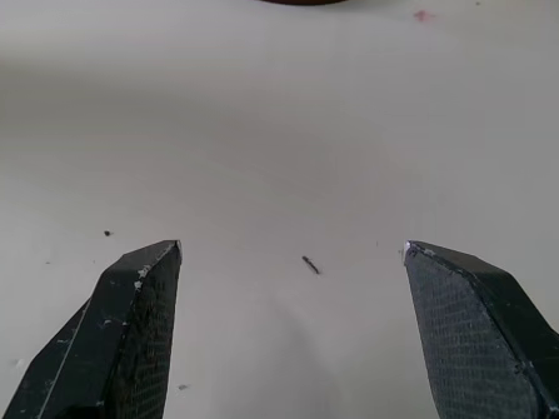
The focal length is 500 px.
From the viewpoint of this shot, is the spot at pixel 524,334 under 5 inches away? Yes.
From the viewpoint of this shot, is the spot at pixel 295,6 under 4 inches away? No.
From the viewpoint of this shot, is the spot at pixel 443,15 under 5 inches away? No.
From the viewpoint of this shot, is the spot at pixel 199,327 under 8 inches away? Yes.
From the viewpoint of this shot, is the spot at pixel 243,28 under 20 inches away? Yes.
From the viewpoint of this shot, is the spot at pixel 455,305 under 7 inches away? Yes.
